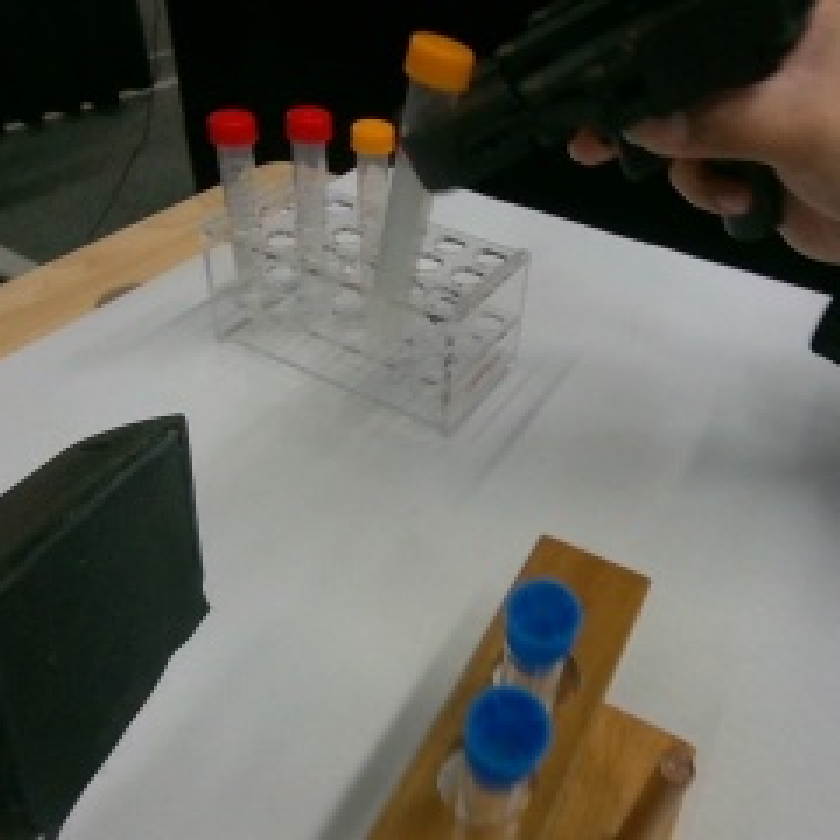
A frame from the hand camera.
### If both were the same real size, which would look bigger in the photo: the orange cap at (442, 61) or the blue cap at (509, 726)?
the blue cap

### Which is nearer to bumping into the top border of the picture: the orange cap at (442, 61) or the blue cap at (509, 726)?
the orange cap

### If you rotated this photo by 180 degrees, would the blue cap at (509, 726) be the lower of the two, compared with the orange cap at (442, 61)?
no

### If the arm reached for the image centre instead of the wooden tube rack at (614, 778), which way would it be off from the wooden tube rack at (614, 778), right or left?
left

